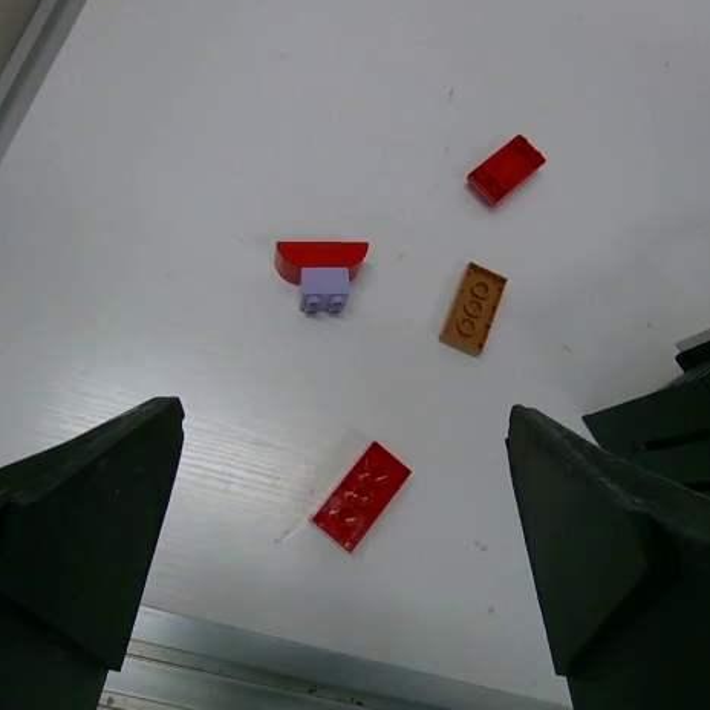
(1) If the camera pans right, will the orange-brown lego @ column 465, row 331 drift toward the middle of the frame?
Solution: Yes
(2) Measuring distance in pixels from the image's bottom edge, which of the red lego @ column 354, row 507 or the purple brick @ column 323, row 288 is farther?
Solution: The purple brick
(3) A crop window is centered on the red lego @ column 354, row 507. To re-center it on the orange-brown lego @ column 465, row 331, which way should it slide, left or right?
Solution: Right
